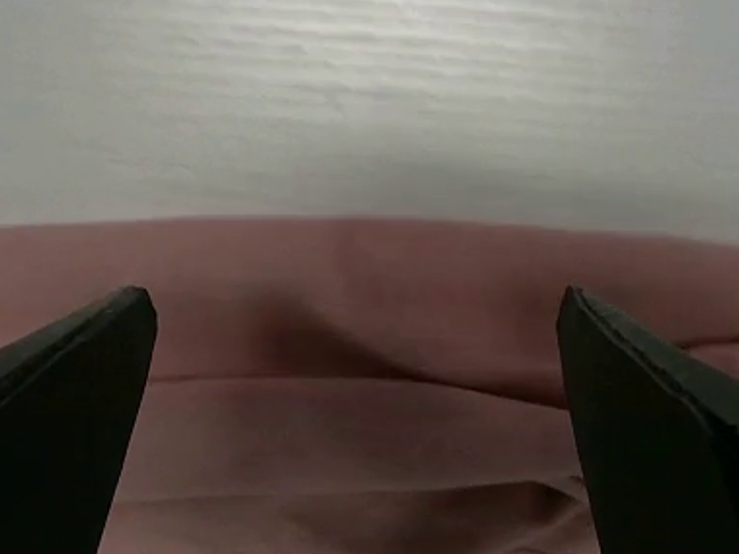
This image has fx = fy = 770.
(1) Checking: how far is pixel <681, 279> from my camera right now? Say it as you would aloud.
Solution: eight inches
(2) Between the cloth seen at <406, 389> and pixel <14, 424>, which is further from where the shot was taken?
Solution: the cloth seen at <406, 389>
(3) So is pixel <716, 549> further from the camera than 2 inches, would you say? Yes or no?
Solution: yes
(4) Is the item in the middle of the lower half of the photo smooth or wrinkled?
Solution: Wrinkled, with several folds
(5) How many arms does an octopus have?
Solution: An octopus has eight arms.
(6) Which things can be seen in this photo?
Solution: A dusty pink cloth, a pale grey-white surface and two dark gripper fingers can be seen.
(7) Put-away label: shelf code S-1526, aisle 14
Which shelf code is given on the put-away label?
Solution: S-1526
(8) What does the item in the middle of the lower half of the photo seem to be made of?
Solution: It seems to be made of soft woven or knitted fabric.
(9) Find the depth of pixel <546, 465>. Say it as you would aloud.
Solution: eight inches
